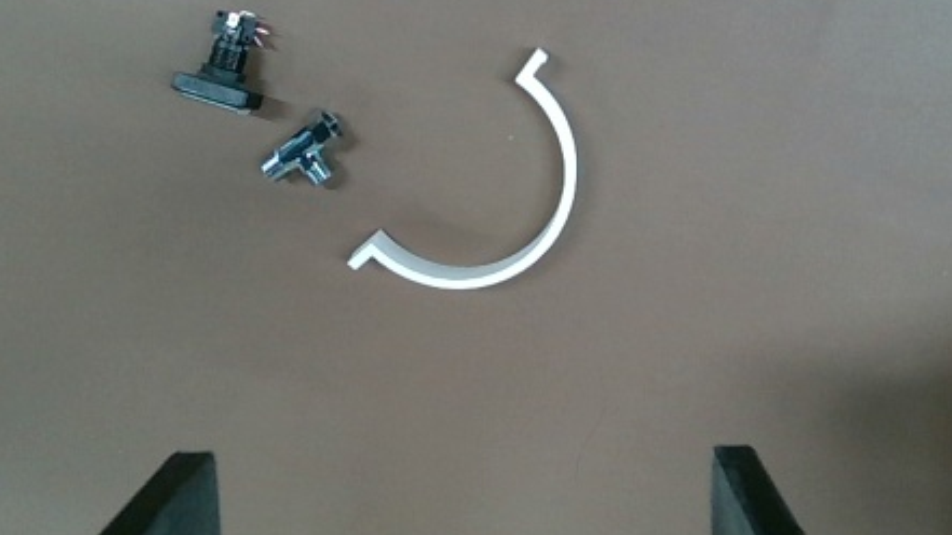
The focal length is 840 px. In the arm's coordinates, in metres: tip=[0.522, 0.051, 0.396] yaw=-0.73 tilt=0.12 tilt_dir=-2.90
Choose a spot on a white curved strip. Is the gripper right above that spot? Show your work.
White curved strip: pixel (545, 234)
Spot straight below the gripper: (548, 132)
Gap right in the picture ≈ -0.002 m
Gap up in the picture ≈ -0.068 m
Picture right, in the arm's axes = (cos(yaw), sin(yaw)) = (cos(-0.73), sin(-0.73)) = (0.745, -0.667)
Picture up, in the arm's axes = (-sin(yaw), cos(yaw)) = (0.667, 0.745)
Move = gap right × picture right + gap up × picture up = -0.002 × (0.745, -0.667) + (-0.068) × (0.667, 0.745) = (-0.047, -0.049) m
New position = tip + move = (0.522, 0.051) + (-0.047, -0.049) = (0.475, 0.002) m
Distance to move = √((-0.047)² + (-0.049)²) = 0.068 m
Lined up (within 0.02 m)? 0.068 ≥ 0.02, so no
